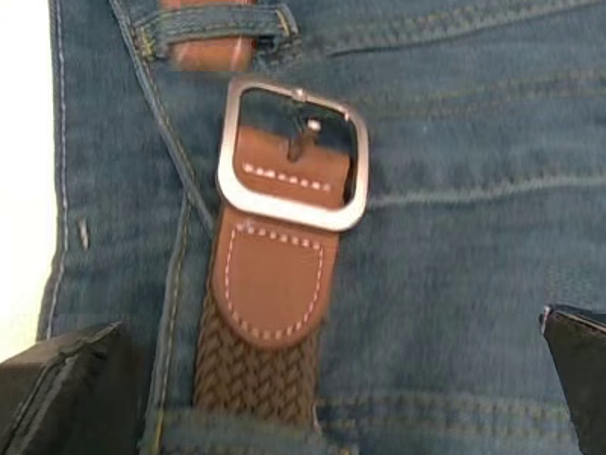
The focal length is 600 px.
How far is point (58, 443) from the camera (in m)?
0.066
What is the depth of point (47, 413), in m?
0.065
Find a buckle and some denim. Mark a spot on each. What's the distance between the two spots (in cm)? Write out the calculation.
Buckle: pixel (334, 220), depth ≈ 13.3 cm
Denim: pixel (568, 91), depth ≈ 18.4 cm
Difference in the image plane ≈ 8.9 cm
Depth difference = 18.4 − 13.3 = 5.1 cm
Total distance = √(difference in the image plane² + depth difference²) = √(8.9² + 5.1²) = 10.3 cm
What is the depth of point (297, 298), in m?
0.128
